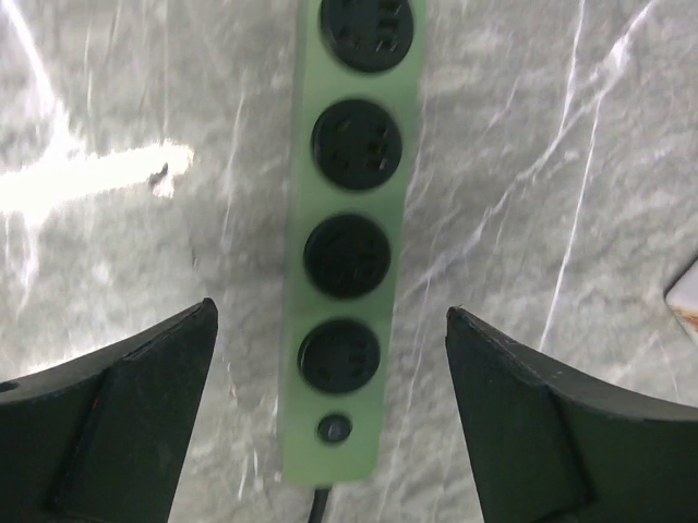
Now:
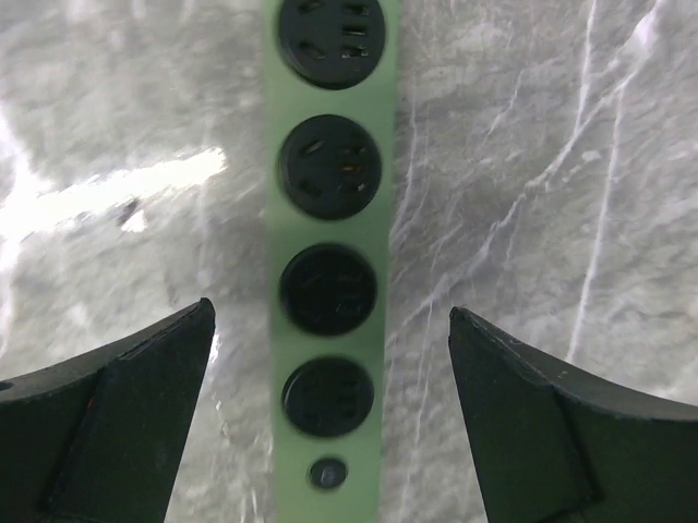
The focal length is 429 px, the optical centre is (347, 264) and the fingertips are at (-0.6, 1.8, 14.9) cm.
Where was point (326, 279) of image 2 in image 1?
[347, 245]
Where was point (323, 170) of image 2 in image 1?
[351, 146]
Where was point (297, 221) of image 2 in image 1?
[323, 191]
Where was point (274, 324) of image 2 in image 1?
[295, 286]
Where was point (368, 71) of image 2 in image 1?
[395, 62]
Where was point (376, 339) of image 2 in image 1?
[386, 304]
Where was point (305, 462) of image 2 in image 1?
[315, 417]
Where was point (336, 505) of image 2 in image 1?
[340, 458]
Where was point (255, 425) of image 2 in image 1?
[262, 387]
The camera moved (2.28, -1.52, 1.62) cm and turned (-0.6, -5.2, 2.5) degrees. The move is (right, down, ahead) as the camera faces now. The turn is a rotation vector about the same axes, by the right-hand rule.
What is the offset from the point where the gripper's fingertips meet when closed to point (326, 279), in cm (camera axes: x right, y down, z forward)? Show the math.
Match in image 1: (347, 245)
Lens distortion: small
With the camera's turn undone = (347, 245) rotated by (0.6, 5.2, -2.5) degrees = (385, 240)
Disparity in x = 385 − 326 = 59 px
Pixels from centre = 385 − 347 = 38 px
Depth = (focal length × move right − pixels from centre × move ahead) / disparity = (429 × 2.28 − 38 × 1.62) / 59 = (978.12 − 61.56) / 59 = 916.56 / 59 = 15.5 cm
Right of the camera = (x − centre x) × depth / focal length = (326 − 347) × 15.5 / 429 = -0.8 cm
Down from the camera = (y − centre y) × depth / focal length = (279 − 264) × 15.5 / 429 = 0.5 cm
From the fingertips = (right, down, depth) − fingertips = (-0.8, 0.5, 15.5) − (-0.6, 1.8, 14.9) = (-0.2, -1.3, 0.6) cm
Between the fingers? maybe
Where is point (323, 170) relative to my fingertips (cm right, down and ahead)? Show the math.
Match in image 1: (351, 146)
Lens distortion: small
With the camera's turn undone = (351, 146) rotated by (0.6, 5.2, -2.5) degrees = (385, 140)
Disparity in x = 385 − 323 = 62 px
Pixels from centre = 385 − 347 = 38 px
Depth = (focal length × move right − pixels from centre × move ahead) / disparity = (429 × 2.28 − 38 × 1.62) / 62 = (978.12 − 61.56) / 62 = 916.56 / 62 = 14.8 cm
Right of the camera = (x − centre x) × depth / focal length = (323 − 347) × 14.8 / 429 = -0.8 cm
Down from the camera = (y − centre y) × depth / focal length = (170 − 264) × 14.8 / 429 = -3.2 cm
From the fingertips = (right, down, depth) − fingertips = (-0.8, -3.2, 14.8) − (-0.6, 1.8, 14.9) = (-0.2, -5.0, -0.1) cm
Between the fingers? no
